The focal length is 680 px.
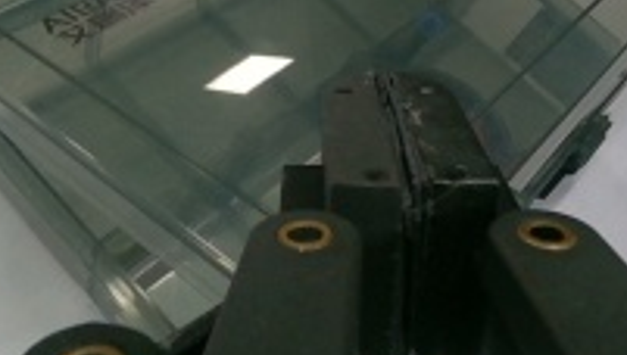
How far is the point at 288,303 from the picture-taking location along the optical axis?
64mm

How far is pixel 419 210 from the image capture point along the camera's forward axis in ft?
0.265

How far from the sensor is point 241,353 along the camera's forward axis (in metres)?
0.058

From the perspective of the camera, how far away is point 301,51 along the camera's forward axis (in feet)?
0.801

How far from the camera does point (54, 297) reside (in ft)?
0.604

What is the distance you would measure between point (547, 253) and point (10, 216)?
6.37 inches

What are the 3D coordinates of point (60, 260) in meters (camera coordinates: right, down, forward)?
(-0.069, 0.022, 0.188)

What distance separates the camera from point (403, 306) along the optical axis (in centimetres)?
8.4

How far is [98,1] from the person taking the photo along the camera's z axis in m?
0.201

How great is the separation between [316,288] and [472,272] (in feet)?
0.079

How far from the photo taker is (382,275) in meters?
0.081

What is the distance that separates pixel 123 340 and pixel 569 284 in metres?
0.042

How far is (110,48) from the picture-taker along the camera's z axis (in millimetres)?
213

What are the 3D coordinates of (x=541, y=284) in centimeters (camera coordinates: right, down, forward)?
(2.2, 1.0, 6.5)

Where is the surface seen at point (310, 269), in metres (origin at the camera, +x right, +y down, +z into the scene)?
(0.000, 0.009, 0.068)
